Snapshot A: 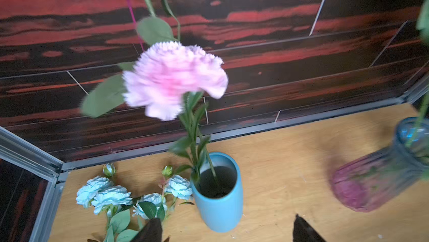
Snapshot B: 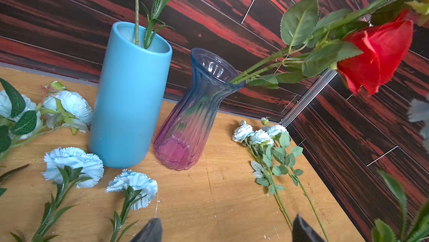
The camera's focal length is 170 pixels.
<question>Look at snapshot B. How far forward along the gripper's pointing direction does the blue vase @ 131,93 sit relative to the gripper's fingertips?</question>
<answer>158mm.</answer>
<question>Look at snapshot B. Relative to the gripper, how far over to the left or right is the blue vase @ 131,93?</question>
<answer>Left by 120mm.</answer>
